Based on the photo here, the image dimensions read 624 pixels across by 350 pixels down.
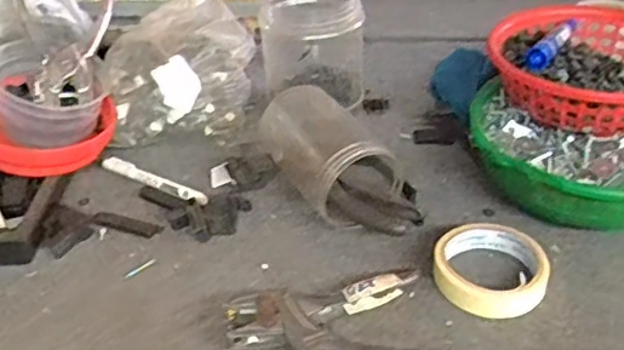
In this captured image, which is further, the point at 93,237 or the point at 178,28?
the point at 178,28

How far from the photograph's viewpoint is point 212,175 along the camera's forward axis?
725 millimetres

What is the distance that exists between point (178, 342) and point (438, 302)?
21.8 cm

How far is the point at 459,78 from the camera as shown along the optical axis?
31.15 inches

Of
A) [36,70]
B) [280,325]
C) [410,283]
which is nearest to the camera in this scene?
[280,325]

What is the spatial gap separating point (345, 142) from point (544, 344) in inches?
10.57

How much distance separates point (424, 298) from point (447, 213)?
111 millimetres

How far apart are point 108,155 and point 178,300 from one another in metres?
0.239

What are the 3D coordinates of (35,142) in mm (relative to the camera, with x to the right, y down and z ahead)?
(-272, -32, 669)

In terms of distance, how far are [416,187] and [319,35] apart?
0.636ft

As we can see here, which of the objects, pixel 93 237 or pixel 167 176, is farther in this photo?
pixel 167 176

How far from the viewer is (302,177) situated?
664 millimetres

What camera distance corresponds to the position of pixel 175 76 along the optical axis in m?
0.736

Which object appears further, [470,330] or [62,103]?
[62,103]

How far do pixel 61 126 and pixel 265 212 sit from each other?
8.58 inches

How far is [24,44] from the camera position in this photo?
68.4 centimetres

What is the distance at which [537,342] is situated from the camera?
0.540 meters

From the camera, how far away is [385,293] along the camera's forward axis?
577 mm

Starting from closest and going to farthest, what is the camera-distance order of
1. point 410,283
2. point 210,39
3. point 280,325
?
1. point 280,325
2. point 410,283
3. point 210,39

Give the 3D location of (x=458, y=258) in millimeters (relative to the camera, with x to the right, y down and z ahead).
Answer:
(132, 75, 616)

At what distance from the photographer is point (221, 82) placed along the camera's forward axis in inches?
29.71

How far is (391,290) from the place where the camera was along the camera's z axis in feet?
1.878

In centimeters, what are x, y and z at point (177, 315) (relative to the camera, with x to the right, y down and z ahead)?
(-11.5, 12.0, 58.0)
